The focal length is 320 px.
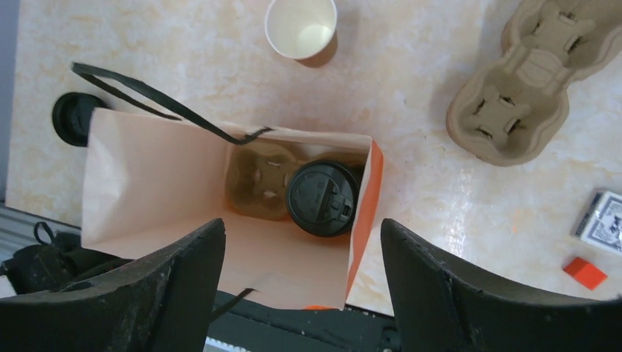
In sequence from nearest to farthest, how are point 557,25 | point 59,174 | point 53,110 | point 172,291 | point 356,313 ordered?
point 172,291 < point 557,25 < point 356,313 < point 53,110 < point 59,174

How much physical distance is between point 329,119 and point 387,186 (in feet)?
0.421

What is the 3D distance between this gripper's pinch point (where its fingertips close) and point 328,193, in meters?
0.195

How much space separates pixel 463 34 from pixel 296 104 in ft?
0.803

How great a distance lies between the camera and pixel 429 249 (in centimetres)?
10.3

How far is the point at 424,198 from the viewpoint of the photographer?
0.438m

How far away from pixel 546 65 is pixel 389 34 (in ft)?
0.632

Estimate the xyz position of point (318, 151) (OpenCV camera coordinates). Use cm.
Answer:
(1.1, -3.8, 45.4)

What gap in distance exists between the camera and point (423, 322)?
0.093 m

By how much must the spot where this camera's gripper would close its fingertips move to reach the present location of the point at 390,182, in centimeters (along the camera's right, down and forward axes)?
(11.6, -1.5, 29.9)

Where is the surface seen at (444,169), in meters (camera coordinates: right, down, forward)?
(0.181, -0.012, 0.430)

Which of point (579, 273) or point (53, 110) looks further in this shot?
point (53, 110)

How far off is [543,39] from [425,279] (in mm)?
407

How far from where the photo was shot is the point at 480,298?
0.063 meters

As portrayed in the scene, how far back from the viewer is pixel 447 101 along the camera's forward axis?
1.392ft

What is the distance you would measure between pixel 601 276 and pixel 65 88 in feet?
2.854

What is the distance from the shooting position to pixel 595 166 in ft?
1.270

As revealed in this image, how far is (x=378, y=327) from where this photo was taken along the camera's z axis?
18.11 inches

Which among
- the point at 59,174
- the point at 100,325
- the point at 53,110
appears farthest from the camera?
the point at 59,174

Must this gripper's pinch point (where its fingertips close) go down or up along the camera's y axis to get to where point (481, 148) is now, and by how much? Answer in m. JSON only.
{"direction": "up", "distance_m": 0.053}

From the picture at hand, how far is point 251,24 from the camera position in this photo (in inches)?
19.11

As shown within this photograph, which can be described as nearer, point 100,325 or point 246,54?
point 100,325

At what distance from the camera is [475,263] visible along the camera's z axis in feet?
1.399

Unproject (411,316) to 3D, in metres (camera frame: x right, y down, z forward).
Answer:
(0.033, 0.045, 0.103)

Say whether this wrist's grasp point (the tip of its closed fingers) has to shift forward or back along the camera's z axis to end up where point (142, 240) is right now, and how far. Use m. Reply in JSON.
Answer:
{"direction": "forward", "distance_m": 0.145}

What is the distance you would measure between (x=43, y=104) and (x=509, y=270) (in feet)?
2.729

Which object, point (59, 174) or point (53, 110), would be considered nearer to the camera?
point (53, 110)
